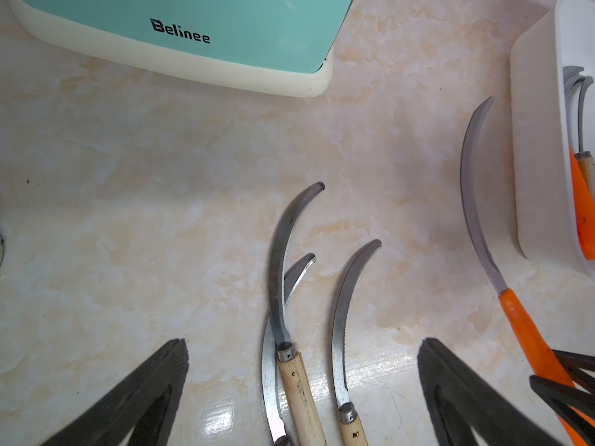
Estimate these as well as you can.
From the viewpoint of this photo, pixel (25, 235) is 0.21 m away.
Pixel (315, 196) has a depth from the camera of 0.27 m.
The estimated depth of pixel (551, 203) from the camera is 0.29 m.
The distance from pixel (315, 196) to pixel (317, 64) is 0.12 m.
